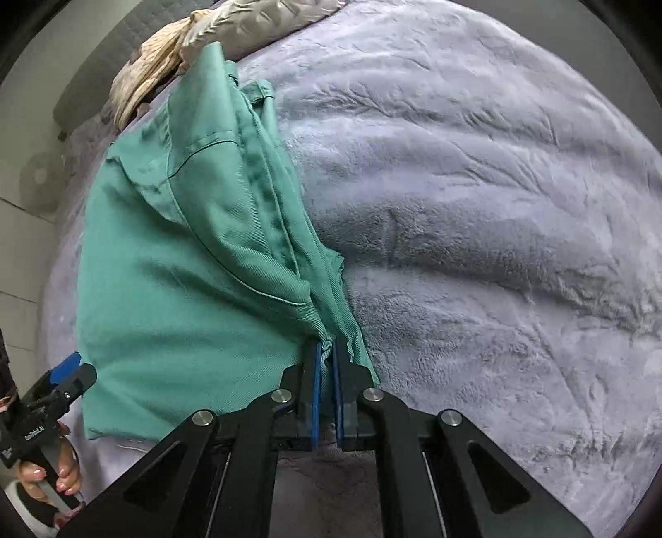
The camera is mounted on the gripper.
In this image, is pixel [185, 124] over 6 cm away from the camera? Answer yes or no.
yes
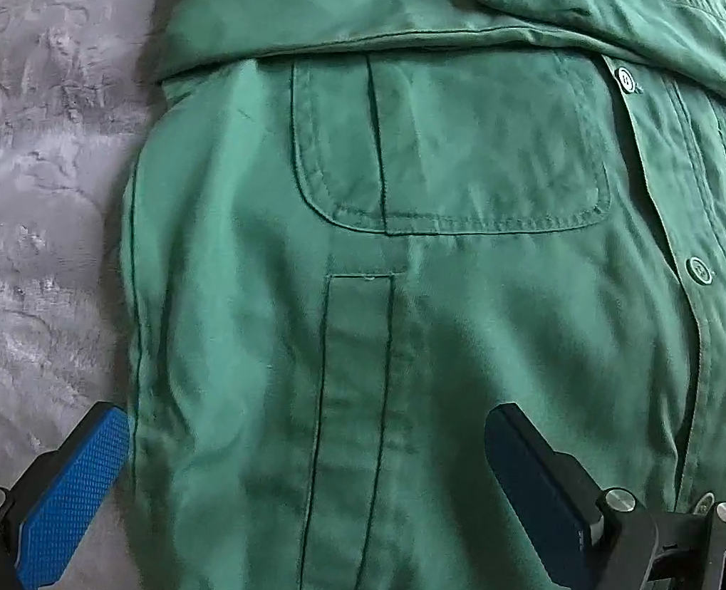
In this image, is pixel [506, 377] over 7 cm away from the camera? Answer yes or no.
yes
